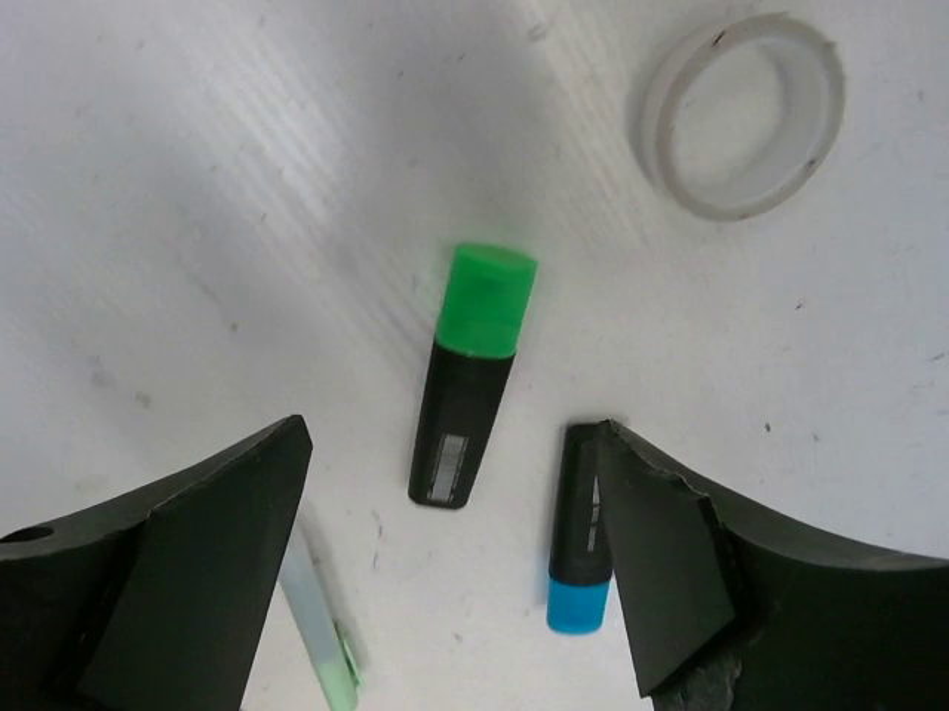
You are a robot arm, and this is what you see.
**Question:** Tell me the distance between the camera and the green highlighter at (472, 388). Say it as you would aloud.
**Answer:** Nineteen centimetres.

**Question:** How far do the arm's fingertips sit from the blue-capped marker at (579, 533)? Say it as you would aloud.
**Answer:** Eleven centimetres.

